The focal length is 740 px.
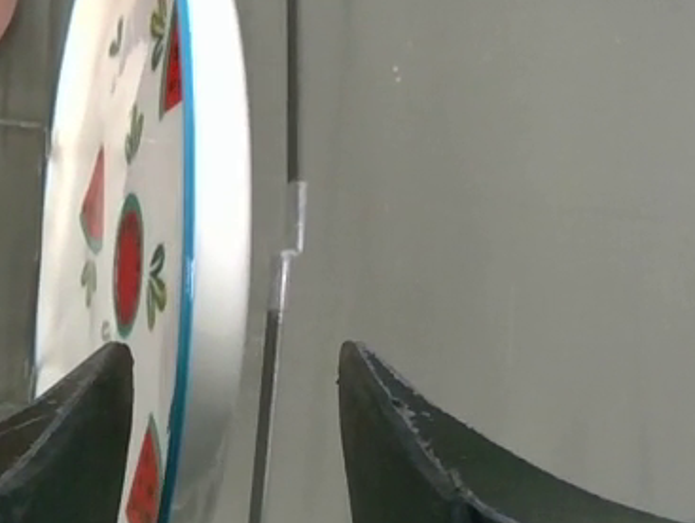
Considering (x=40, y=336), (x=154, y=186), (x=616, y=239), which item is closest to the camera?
(x=154, y=186)

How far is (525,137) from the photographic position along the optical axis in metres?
0.40

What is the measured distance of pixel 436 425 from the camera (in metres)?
0.10

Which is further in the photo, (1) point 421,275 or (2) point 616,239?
(2) point 616,239

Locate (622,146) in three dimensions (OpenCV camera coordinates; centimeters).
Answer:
(15.0, -6.3, 43.1)

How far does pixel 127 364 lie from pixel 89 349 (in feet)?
0.42

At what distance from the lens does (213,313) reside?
116 mm

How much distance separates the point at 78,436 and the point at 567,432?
1.171 feet

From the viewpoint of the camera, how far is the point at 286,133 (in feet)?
1.14

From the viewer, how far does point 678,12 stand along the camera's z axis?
0.45 meters

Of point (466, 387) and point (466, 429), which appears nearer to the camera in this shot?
point (466, 429)

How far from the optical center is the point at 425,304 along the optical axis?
376 millimetres

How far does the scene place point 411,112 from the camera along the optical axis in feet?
1.23

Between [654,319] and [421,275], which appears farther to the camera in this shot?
[654,319]

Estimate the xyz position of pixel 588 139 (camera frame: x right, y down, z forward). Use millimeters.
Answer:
(129, -66, 421)

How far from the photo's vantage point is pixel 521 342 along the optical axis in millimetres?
400

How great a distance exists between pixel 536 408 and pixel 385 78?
0.616ft

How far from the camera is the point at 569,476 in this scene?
0.41 m

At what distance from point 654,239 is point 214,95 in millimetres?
374

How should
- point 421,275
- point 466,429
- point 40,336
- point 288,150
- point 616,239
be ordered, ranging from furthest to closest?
1. point 616,239
2. point 421,275
3. point 288,150
4. point 40,336
5. point 466,429

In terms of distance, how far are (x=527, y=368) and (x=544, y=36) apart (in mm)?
176

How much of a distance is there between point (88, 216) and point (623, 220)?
11.71 inches

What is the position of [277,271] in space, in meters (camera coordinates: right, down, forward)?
(-0.033, 0.005, 0.341)
